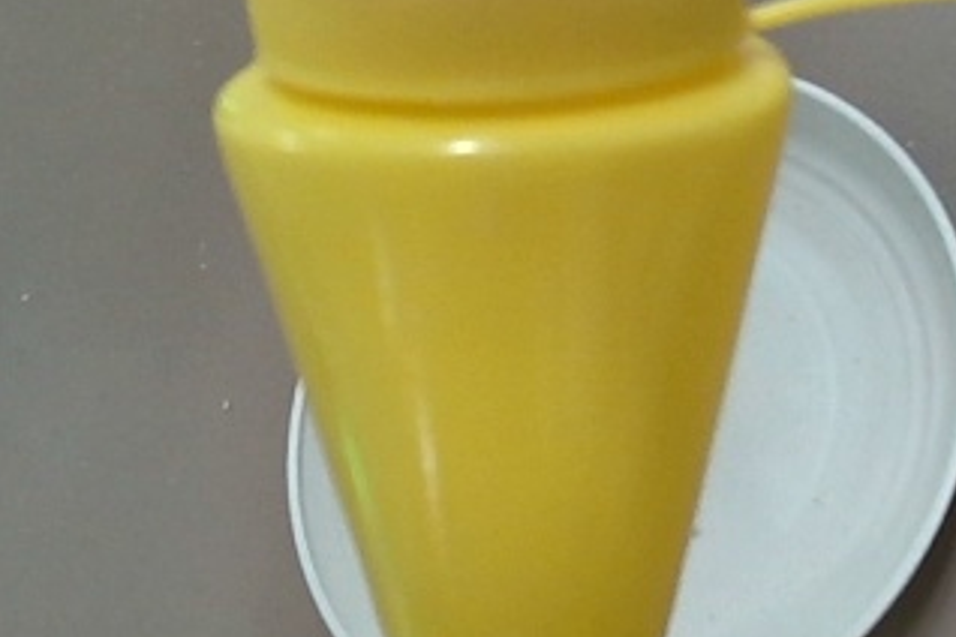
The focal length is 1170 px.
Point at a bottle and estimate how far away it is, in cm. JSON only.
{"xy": [494, 329], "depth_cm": 8.9}
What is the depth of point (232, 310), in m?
0.406
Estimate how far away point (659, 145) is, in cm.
8.9
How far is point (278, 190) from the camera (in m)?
0.090
